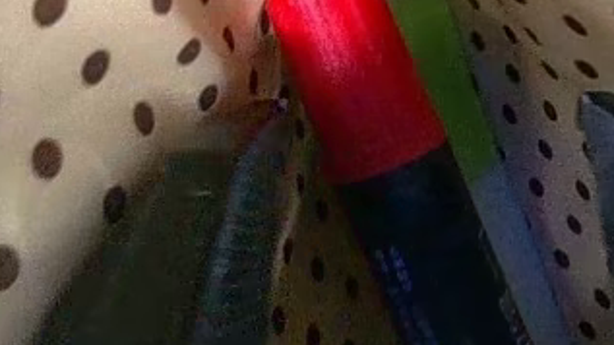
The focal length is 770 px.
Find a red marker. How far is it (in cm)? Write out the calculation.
Pixel: (345, 59)
Edge pixels: (372, 267), (478, 221)
Size in pixels = sqrt((478 - 372)^2 + (267 - 221)^2) = 116 px
Actual size ≈ 1.8 cm
Depth = focal length * actual size / size in pixels = 770 * 1.8 / 116 = 11.9 cm
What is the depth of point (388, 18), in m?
0.12
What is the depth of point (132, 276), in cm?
6.9
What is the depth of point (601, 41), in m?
0.10
